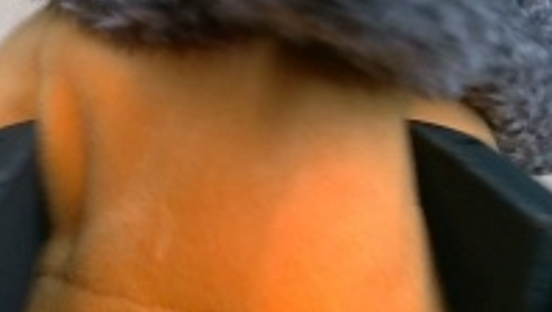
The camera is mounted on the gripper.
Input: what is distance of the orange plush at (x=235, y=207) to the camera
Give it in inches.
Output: 3
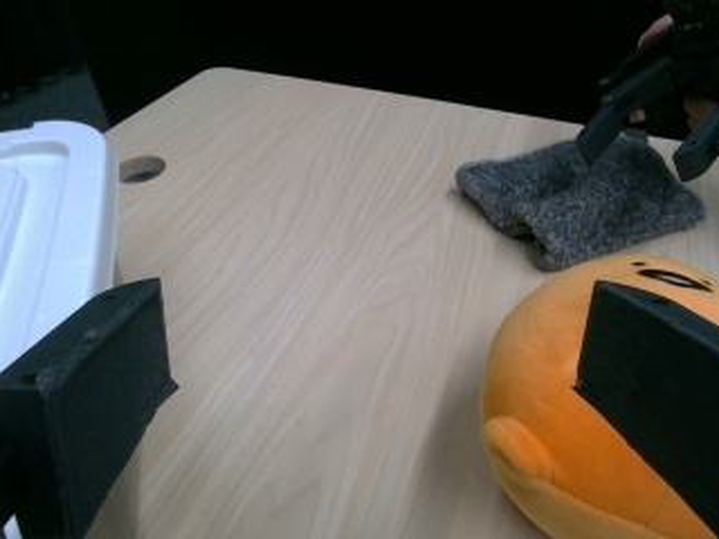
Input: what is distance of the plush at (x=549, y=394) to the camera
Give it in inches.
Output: 7
